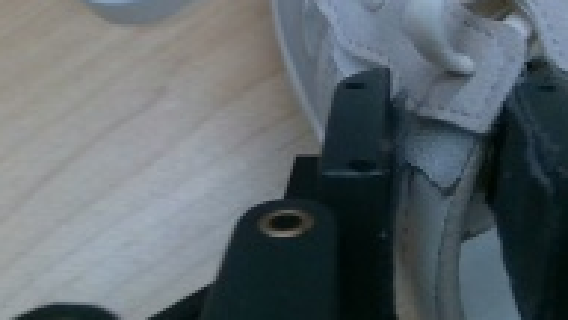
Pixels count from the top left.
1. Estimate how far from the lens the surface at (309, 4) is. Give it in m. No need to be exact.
0.13 metres
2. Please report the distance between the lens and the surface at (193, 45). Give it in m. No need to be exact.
0.19 metres
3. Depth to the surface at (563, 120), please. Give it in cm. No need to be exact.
8 centimetres
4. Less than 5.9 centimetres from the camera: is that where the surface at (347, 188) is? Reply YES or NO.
NO
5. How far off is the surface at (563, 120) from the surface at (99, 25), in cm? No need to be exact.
15 centimetres
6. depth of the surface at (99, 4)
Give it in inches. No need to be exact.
8 inches
